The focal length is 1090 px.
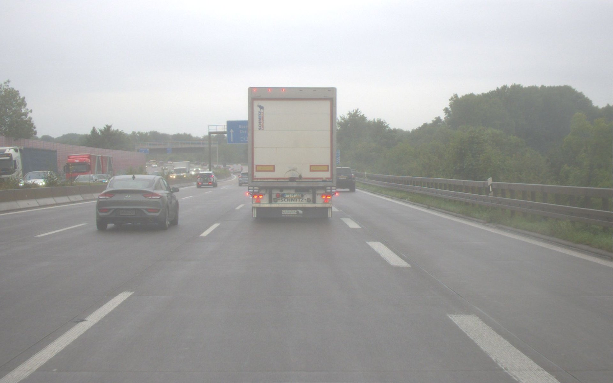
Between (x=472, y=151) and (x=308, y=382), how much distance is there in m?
59.4

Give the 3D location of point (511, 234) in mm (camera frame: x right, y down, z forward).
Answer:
(5105, 1138, 26948)

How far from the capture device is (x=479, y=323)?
1115cm

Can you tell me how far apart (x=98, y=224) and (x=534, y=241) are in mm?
10198

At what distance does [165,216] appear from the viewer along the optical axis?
26.0 metres

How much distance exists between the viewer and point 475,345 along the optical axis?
9721 millimetres

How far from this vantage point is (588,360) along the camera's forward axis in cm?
901

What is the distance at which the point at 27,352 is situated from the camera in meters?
9.20

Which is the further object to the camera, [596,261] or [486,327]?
[596,261]

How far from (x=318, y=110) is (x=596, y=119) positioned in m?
12.4

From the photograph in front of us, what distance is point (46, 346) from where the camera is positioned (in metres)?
9.60

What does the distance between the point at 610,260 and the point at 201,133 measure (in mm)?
14788

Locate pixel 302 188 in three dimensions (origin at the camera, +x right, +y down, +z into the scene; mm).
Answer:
(-47, 36, 31115)

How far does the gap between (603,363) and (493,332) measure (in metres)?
1.84

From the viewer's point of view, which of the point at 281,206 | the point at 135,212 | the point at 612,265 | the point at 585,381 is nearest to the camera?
the point at 585,381

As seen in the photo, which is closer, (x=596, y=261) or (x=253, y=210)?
(x=596, y=261)

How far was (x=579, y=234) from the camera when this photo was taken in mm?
22472

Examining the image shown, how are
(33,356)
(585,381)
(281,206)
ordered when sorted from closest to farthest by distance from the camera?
(585,381)
(33,356)
(281,206)

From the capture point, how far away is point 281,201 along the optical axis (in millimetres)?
31052

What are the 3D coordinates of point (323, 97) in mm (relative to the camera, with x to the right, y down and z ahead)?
(544, -2535, 30967)

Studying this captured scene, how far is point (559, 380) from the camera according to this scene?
8206mm

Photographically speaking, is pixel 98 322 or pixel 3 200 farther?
pixel 3 200

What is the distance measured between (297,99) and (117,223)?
24.7ft
